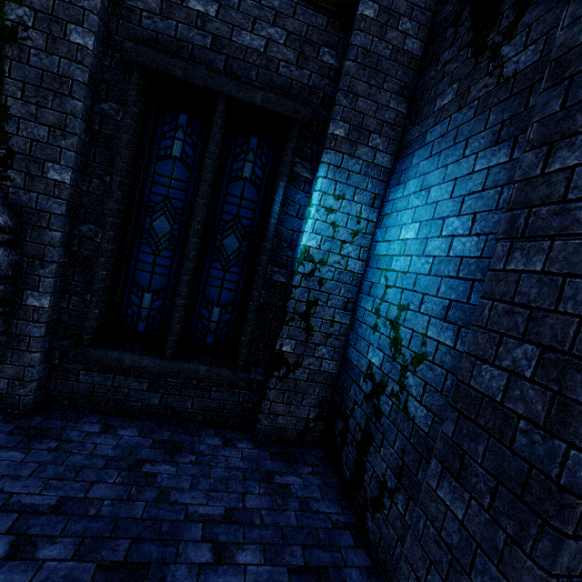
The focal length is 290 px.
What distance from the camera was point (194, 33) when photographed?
362cm

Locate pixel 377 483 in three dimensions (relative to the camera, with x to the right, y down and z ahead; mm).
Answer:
(892, 1975, 2988)

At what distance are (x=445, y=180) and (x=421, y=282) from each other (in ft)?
3.53

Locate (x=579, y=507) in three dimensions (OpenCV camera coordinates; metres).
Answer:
(1.23, 0.92, 1.24)

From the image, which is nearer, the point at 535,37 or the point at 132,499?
the point at 535,37

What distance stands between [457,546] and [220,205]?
168 inches

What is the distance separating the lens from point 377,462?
3.06 m

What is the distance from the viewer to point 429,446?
8.00 ft

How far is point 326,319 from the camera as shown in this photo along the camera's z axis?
4121 millimetres

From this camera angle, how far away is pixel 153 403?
4.12 m

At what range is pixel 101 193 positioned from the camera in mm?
3666

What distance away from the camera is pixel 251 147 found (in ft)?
13.9

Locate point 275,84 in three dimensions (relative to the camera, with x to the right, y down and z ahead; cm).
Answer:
(-21, -275, 386)

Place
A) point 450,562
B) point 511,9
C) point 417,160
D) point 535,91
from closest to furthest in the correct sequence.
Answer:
1. point 450,562
2. point 535,91
3. point 511,9
4. point 417,160

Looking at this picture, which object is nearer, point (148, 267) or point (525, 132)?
point (525, 132)

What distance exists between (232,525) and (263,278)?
2746 millimetres

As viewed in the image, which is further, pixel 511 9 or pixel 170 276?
pixel 170 276

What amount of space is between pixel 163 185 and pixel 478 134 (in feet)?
12.5

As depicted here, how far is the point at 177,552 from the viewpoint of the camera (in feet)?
7.97

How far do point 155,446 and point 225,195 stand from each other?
11.3 feet

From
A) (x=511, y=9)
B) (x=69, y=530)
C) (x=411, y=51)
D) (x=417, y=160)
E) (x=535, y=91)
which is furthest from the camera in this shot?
(x=411, y=51)

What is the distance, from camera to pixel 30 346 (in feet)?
11.4

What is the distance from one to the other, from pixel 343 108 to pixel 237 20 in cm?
172
